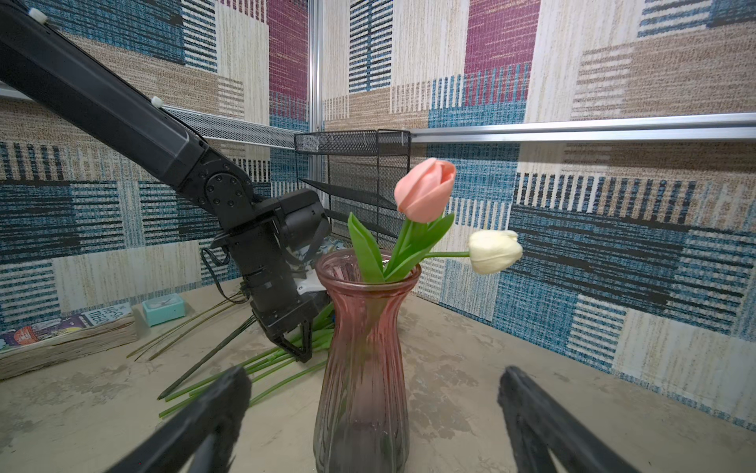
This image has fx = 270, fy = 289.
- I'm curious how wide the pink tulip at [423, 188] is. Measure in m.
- ~0.035 m
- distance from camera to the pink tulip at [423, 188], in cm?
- ~16.3 cm
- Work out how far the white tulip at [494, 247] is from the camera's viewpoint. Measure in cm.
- ~21.7 cm
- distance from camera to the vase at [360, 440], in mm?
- ~253 mm
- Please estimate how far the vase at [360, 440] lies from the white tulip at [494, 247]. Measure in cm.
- ~20.9 cm
